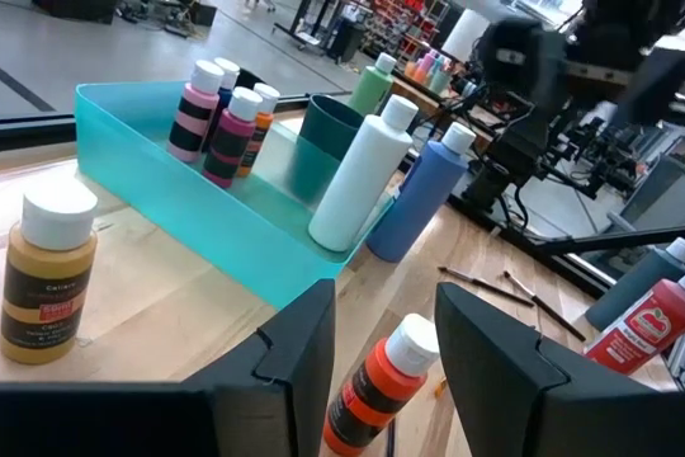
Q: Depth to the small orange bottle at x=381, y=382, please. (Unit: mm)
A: I'd say 230 millimetres.
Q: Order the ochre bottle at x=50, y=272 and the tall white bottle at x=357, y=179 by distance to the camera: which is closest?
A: The nearer one is the ochre bottle.
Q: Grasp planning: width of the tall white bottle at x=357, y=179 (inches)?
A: About 1.9 inches, judging by the image.
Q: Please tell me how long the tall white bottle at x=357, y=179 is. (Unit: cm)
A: About 17.1 centimetres, I think.
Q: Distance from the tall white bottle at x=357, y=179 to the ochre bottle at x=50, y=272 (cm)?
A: About 26.1 centimetres, straight-line.
